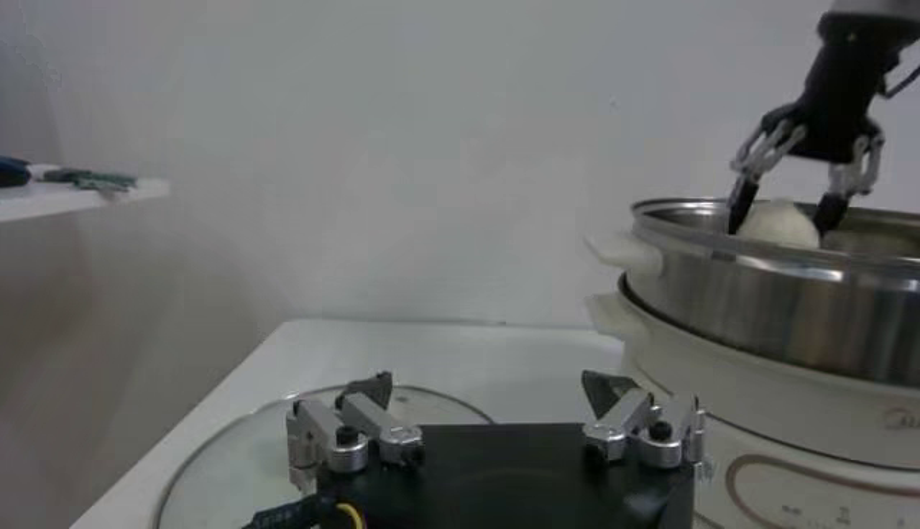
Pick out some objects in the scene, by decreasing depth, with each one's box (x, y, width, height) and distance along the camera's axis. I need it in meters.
1. green object: [43, 168, 95, 25], 0.483 m
2. dark blue object: [0, 157, 30, 31], 0.455 m
3. white electric steamer pot: [588, 198, 332, 331], 0.279 m

